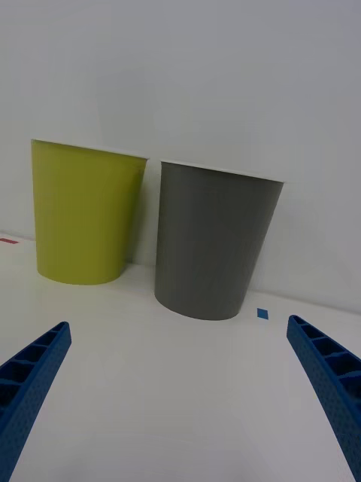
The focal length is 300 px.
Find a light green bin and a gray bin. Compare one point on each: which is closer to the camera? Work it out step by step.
Light green bin: at (84, 215), depth ≈ 46.8 cm
Gray bin: at (210, 239), depth ≈ 42.2 cm
Depths: 42.2 < 46.8
Closer: gray bin
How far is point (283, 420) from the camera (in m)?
0.293
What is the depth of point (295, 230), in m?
0.585
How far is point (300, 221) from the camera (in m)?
0.579
